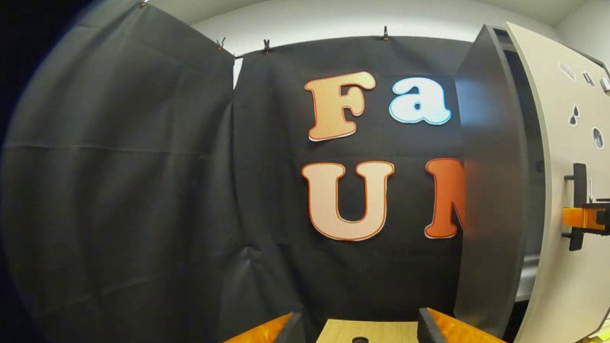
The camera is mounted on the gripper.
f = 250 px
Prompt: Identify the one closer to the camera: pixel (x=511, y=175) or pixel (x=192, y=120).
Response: pixel (x=511, y=175)

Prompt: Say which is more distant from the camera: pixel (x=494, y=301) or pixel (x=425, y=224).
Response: pixel (x=425, y=224)

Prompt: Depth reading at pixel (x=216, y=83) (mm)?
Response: 958

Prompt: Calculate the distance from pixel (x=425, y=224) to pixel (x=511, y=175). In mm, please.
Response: 475

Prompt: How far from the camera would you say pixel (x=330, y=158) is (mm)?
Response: 901

